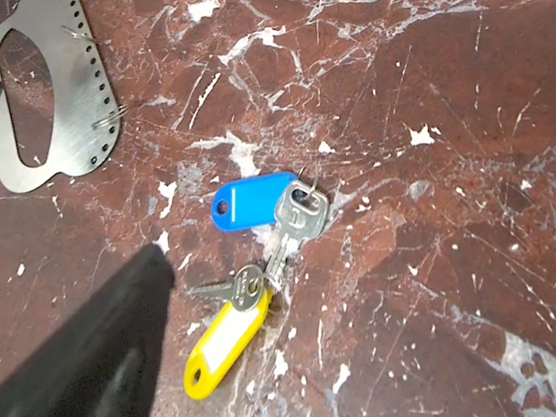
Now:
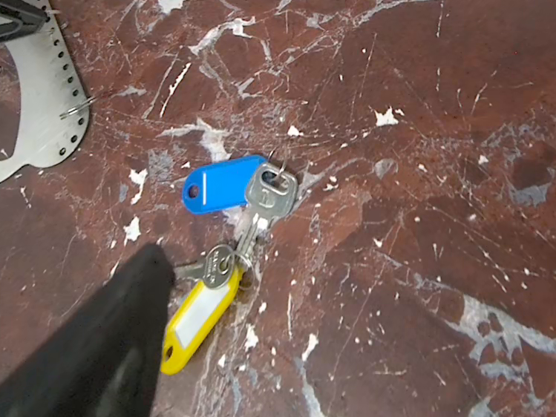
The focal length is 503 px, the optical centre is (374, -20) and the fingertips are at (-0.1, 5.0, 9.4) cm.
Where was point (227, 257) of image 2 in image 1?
[256, 278]
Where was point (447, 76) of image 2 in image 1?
[487, 93]
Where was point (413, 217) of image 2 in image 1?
[450, 244]
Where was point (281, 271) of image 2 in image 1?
[312, 295]
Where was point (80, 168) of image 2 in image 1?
[110, 178]
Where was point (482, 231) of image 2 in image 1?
[526, 264]
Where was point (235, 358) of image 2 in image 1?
[264, 386]
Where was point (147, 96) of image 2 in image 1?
[176, 107]
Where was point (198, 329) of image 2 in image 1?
[227, 353]
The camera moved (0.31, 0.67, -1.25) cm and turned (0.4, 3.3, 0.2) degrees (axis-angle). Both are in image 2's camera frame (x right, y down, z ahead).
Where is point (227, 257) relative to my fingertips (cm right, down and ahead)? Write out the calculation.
In image 1: (256, 278)
Lens distortion: small
Without the rotation = (256, 278) rotated by (-0.4, -3.3, -0.2) degrees = (225, 288)
Shift in y = 288 - 257 = 31 px
Pixels from centre = 288 - (-20) = 308 px
Depth = (focal length · move down - pixels from centre · move ahead) / shift = (503 · 0.67 - 308 · (-1.25)) / 31 = (337.01 - (-385)) / 31 = 722.01 / 31 = 23.3 cm
Right of the camera ≈ -6.8 cm
Down from the camera ≈ 12.0 cm
Offset = (right, down, depth) - fingertips = (-6.8, 12.0, 23.3) - (-0.1, 5.0, 9.4) = (-6.7, 7.0, 13.9) cm
Between the fingers? no
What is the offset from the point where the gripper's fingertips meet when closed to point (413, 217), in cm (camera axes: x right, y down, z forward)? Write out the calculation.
In image 1: (450, 244)
Lens distortion: small
Without the rotation = (450, 244) rotated by (-0.4, -3.3, -0.2) degrees = (422, 246)
Shift in y = 246 - 217 = 29 px
Pixels from centre = 246 - (-20) = 266 px
Depth = (focal length · move down - pixels from centre · move ahead) / shift = (503 · 0.67 - 266 · (-1.25)) / 29 = (337.01 - (-332.5)) / 29 = 669.51 / 29 = 23.1 cm
Right of the camera ≈ 1.8 cm
Down from the camera ≈ 10.2 cm
Offset = (right, down, depth) - fingertips = (1.8, 10.2, 23.1) - (-0.1, 5.0, 9.4) = (1.9, 5.2, 13.7) cm
Between the fingers? no
